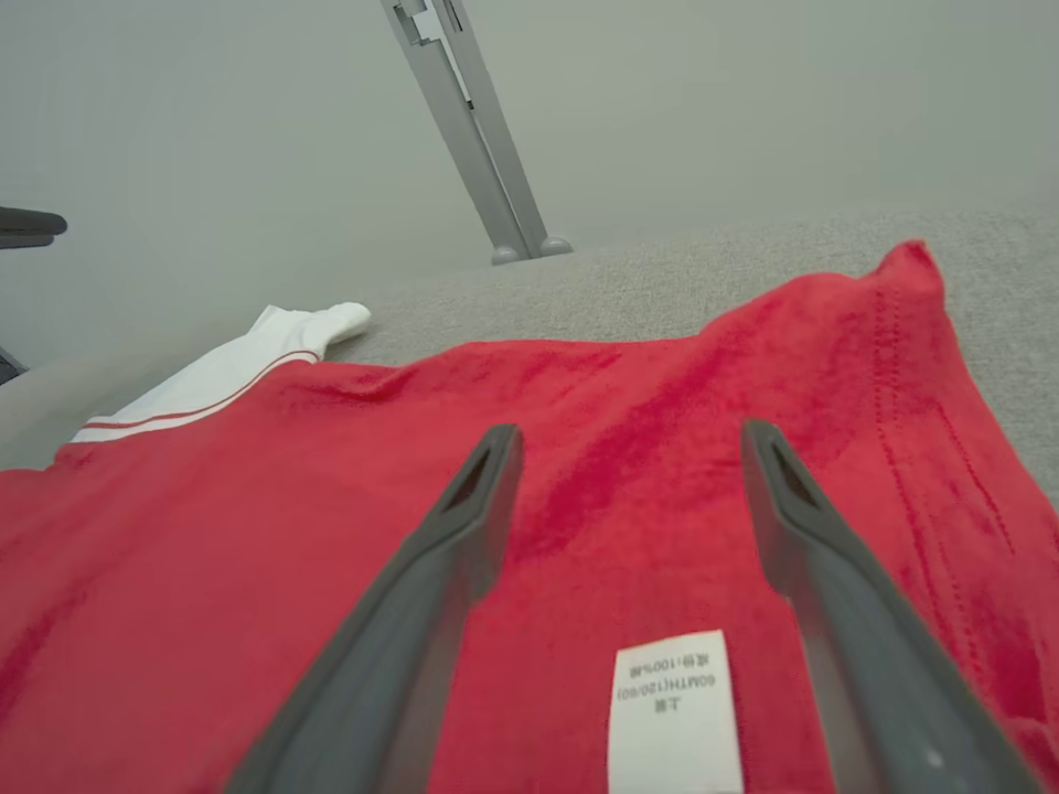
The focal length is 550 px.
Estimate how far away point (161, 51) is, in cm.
57.6
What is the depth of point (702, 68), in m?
0.530
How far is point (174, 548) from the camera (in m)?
0.203
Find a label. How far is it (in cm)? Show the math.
Location: (672, 742)
Opposite edges: (610, 712), (734, 712)
Span in pixels = 734 - 610 = 124 px
True span ≈ 2.7 cm
Distance = focal length * true span / span in pixels = 550 * 2.7 / 124 = 12.0 cm
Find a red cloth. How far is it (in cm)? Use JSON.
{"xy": [157, 571], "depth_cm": 19.7}
